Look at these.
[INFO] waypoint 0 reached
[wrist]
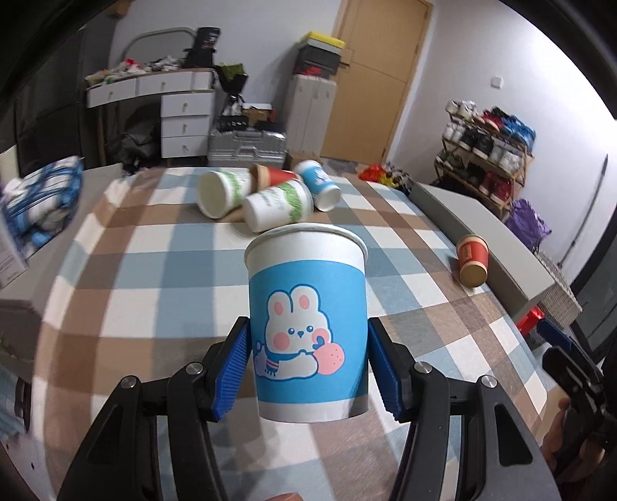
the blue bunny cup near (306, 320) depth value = 91 mm
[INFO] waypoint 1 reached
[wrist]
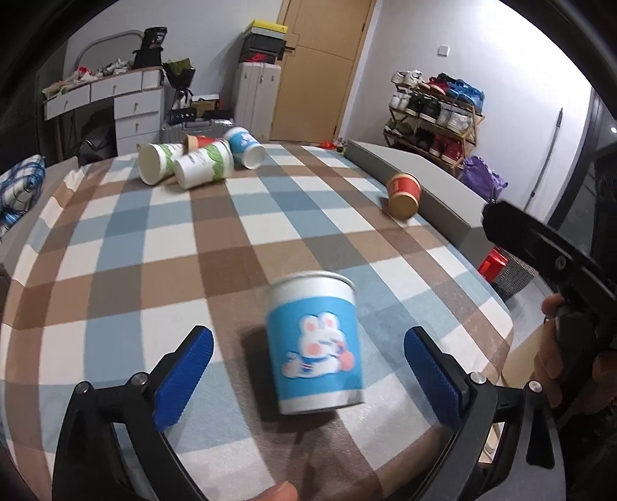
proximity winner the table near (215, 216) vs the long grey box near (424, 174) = The table
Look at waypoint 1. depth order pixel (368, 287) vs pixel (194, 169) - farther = Pixel (194, 169)
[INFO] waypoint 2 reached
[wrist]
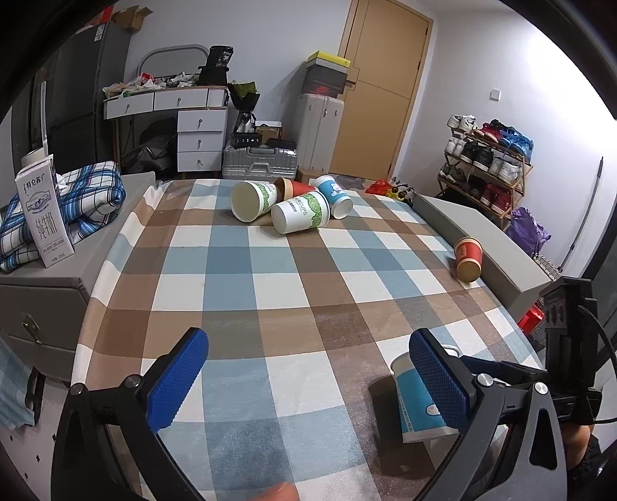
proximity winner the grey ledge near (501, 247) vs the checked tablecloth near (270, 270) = The checked tablecloth
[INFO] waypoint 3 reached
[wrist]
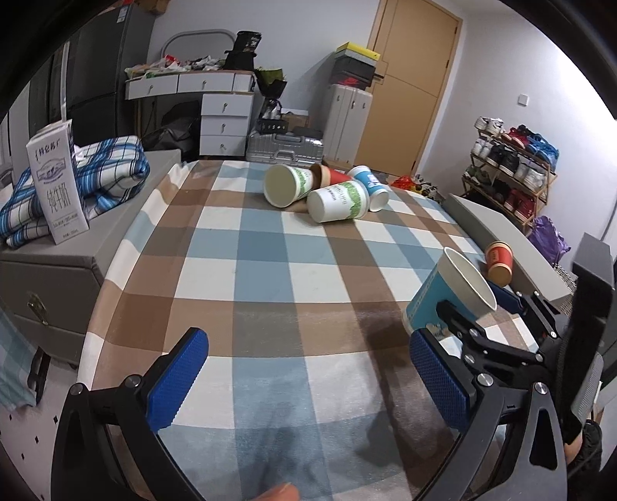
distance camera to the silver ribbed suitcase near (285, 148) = 1313 mm
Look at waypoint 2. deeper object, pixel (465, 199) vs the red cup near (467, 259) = Pixel (465, 199)
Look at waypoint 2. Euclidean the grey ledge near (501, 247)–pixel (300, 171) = 1380 mm
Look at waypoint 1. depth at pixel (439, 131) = 1201 mm
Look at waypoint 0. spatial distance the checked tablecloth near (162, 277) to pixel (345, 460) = 259 mm
